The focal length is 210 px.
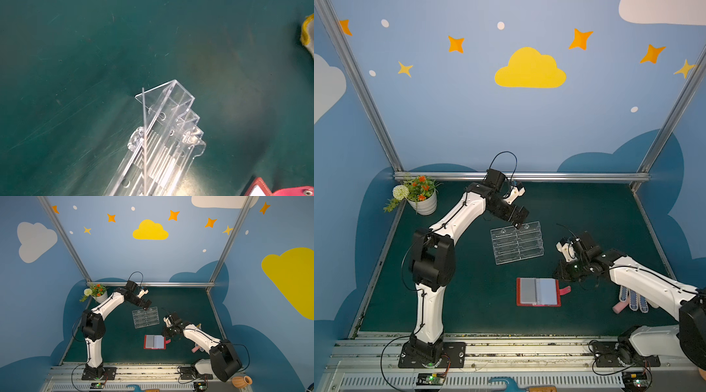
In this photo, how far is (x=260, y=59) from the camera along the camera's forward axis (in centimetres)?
33.9

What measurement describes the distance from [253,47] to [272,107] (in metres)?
0.093

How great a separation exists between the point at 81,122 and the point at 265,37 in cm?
31.0

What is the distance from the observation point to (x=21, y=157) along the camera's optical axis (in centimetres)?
19.5

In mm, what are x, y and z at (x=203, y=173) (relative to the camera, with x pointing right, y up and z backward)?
(58, -90, -280)

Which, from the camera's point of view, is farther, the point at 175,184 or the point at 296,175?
the point at 296,175

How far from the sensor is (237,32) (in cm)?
32.4

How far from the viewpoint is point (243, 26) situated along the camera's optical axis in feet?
1.082

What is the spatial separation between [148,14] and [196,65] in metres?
0.089

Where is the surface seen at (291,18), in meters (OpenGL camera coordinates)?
(0.236, 0.132, -0.379)

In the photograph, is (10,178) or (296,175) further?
(296,175)

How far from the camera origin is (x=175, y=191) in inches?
10.30

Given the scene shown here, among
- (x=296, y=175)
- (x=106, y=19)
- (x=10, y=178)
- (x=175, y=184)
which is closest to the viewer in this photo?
(x=10, y=178)

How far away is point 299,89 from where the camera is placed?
1.222 ft

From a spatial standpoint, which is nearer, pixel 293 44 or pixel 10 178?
pixel 10 178

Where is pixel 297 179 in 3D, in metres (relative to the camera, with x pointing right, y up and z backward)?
(0.220, -0.119, -0.354)

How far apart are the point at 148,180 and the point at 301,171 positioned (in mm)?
267

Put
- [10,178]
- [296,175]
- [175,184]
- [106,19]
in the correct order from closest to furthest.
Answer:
[10,178]
[106,19]
[175,184]
[296,175]

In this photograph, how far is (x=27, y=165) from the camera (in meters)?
0.197

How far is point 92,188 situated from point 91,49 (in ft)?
0.457

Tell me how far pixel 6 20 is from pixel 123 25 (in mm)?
120

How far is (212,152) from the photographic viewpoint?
11.36 inches

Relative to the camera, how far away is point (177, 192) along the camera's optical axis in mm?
263
